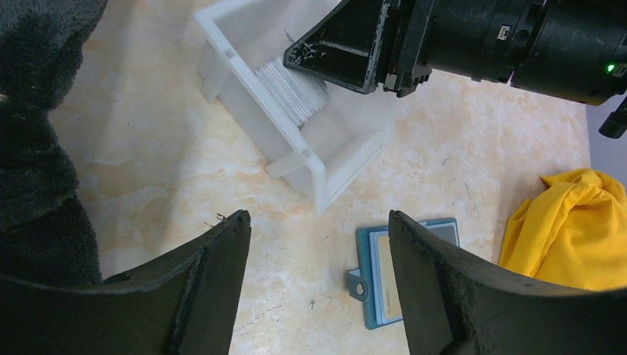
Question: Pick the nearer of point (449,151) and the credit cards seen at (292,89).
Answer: The credit cards seen at (292,89), I think.

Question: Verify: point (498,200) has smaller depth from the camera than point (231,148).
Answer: no

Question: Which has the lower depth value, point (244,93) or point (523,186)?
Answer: Point (244,93) is closer to the camera.

